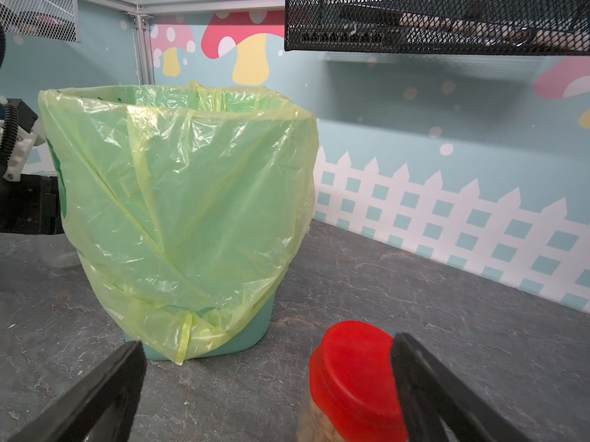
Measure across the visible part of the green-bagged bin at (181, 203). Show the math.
Actual size ~ 30.5 cm
Edges: (177, 86), (187, 360)
Apparent size = sqrt((187 - 177)**2 + (360 - 86)**2) = 274 px
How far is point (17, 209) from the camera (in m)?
0.286
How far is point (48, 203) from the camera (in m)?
0.301
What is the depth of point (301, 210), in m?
0.221
